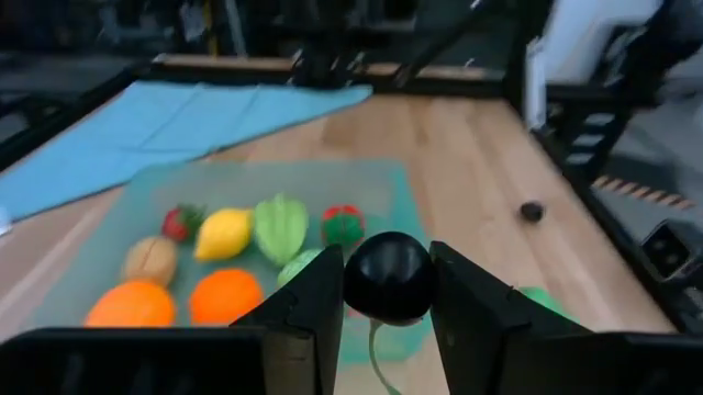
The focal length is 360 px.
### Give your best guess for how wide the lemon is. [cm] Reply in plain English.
About 4.4 centimetres.

